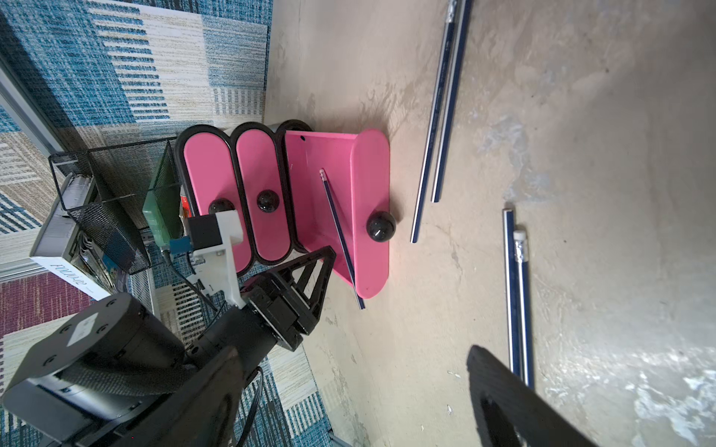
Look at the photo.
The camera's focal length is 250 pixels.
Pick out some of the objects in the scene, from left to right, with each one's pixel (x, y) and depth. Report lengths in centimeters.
black wire mesh basket: [124, 175], 61.0 cm
pink drawer organizer: [273, 179], 37.3 cm
dark blue pencil: [443, 63], 18.9 cm
dark blue pencil: [461, 43], 17.6 cm
dark blue pencil: [513, 306], 18.4 cm
dark blue pencil: [520, 236], 16.9 cm

